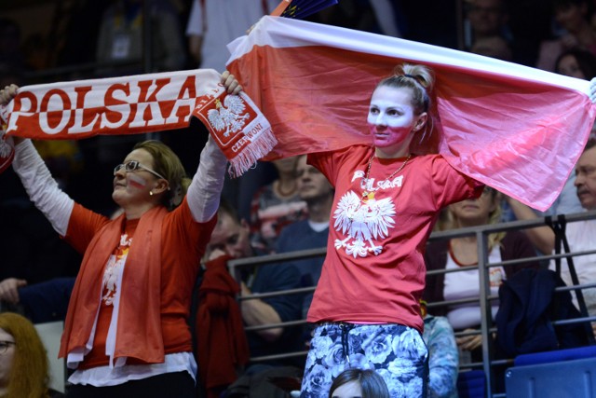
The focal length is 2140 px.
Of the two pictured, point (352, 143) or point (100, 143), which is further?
point (100, 143)

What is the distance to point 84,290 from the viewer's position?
350 inches

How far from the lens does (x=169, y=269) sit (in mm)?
8860

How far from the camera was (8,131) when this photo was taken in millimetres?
9389

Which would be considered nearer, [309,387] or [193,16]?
[309,387]

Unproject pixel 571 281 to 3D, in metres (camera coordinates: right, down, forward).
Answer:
(1.30, 0.40, 10.22)

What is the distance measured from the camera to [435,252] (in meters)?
10.8

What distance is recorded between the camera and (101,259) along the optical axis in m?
8.94

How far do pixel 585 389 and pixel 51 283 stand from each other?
3.10m

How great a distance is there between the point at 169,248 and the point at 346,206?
1.03 meters

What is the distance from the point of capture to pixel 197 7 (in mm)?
14562

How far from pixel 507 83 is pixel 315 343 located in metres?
1.47

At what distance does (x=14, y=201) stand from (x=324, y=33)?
6.53 meters

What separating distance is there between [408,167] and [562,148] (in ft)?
2.04

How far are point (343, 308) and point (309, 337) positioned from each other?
122 inches

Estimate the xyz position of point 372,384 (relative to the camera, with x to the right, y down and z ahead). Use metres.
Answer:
(0.25, 0.63, 7.28)

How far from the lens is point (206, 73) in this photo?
9.21 m

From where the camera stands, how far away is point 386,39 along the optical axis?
347 inches

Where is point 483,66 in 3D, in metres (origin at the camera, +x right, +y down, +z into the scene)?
(0.75, -0.53, 8.63)

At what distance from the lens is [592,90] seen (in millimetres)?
8226

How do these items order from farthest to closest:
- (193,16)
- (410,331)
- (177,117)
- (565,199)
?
(193,16) > (565,199) > (177,117) > (410,331)

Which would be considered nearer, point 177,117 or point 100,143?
point 177,117

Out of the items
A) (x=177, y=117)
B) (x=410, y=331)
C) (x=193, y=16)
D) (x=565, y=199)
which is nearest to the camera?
(x=410, y=331)
